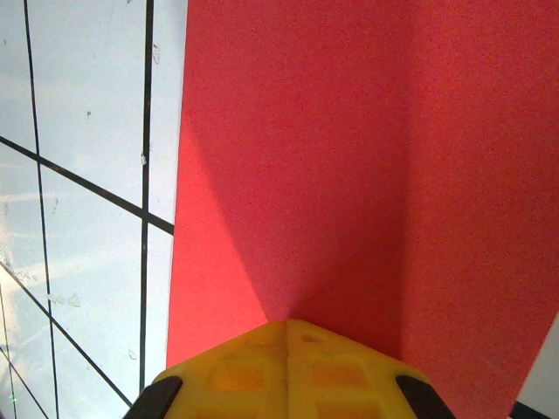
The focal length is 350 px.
Left or right: where is the red paper @ x=349, y=157 relative to the jaws? Format: JSON
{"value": "right"}
What vertical correction in the tool frame aligns the tool tip with the red paper @ x=349, y=157? (in centimeters) Format: JSON Count up as positive.
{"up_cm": 5.0}
